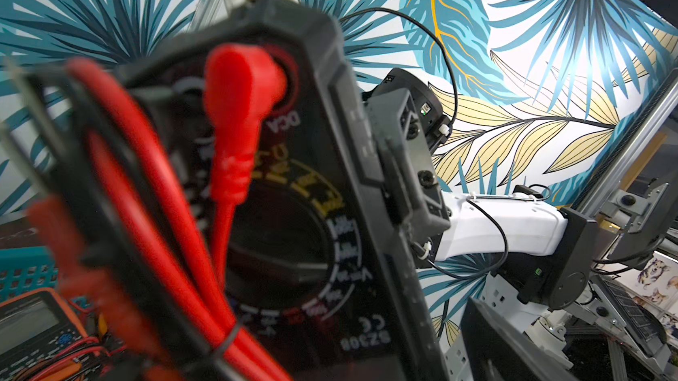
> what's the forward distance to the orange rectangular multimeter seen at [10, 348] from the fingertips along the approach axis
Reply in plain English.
7.6 cm along the approach axis.
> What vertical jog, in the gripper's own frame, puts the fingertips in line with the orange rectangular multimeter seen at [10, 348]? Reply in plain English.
Moving 15.0 cm down aligns it.
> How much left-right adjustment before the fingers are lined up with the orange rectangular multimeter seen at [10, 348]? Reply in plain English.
27.3 cm left, approximately.
